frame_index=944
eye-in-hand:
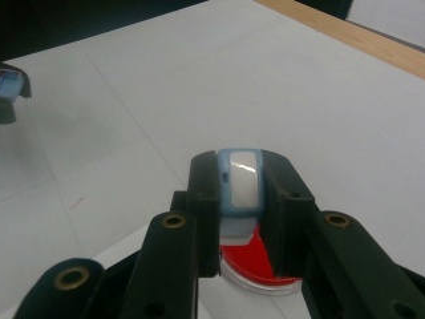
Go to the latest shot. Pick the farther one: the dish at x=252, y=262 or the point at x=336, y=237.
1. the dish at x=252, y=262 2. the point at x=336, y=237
1
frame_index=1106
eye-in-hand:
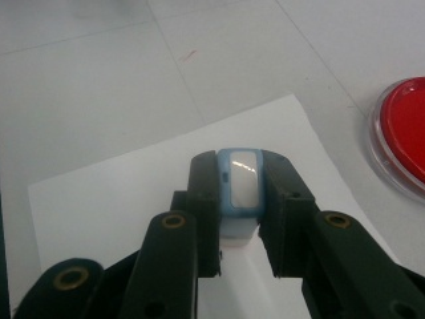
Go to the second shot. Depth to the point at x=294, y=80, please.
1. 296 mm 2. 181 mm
2
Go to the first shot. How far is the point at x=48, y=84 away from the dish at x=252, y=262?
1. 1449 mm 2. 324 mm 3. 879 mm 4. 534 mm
2
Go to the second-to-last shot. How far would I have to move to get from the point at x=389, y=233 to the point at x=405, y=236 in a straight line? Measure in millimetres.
11 mm.
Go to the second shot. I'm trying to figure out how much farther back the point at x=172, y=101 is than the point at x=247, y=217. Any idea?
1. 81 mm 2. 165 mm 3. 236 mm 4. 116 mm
1
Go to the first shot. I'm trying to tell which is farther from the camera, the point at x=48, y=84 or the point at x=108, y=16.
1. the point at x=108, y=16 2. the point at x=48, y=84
1
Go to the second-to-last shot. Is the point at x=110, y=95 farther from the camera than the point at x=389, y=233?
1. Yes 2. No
1
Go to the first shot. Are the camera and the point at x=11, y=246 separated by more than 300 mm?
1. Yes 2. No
2
